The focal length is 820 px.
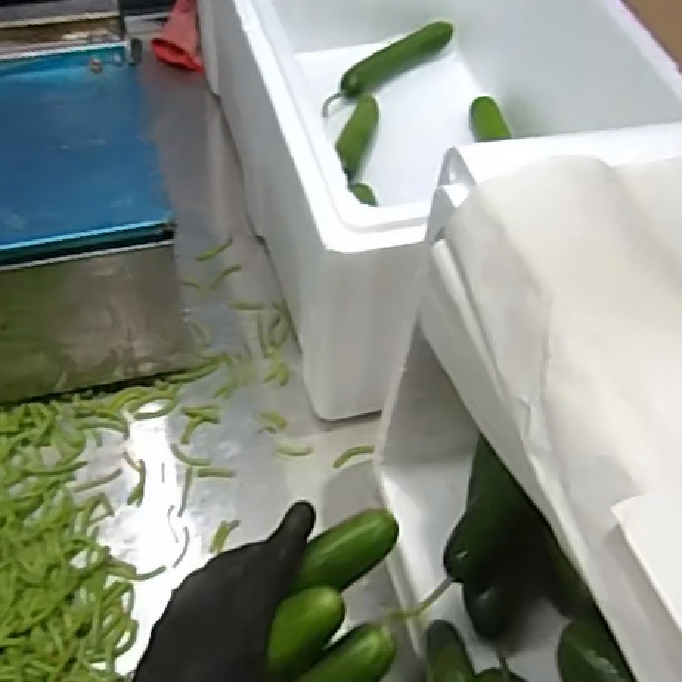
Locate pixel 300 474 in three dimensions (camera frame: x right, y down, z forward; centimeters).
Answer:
(-3.0, 9.8, 59.7)

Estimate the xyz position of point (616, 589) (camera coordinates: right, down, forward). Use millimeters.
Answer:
(90, 81, 268)

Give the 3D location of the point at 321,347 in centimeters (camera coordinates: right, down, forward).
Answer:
(-1.4, 0.5, 56.0)

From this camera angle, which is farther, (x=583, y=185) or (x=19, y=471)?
(x=19, y=471)

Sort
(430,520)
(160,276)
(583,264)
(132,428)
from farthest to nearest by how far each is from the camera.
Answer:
1. (160,276)
2. (132,428)
3. (430,520)
4. (583,264)

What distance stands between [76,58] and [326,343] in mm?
276

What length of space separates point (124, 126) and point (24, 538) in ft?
0.958

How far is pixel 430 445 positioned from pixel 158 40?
0.557 metres

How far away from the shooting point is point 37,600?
51.6cm

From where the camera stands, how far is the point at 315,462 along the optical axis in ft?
1.983

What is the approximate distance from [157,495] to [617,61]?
18.22 inches

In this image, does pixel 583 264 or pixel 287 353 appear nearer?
pixel 583 264

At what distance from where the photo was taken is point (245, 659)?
39.0cm

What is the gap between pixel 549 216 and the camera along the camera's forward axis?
1.112 ft

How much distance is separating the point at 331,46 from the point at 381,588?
0.571 meters

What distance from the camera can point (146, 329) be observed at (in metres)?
0.657

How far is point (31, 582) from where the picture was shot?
0.525 m

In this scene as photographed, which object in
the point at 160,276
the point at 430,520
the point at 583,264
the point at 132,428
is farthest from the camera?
the point at 160,276

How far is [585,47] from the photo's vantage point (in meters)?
0.660

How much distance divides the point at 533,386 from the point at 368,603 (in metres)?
0.305

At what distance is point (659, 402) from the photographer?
0.939 ft

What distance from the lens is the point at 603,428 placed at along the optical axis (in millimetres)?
285

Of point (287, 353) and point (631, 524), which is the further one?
point (287, 353)
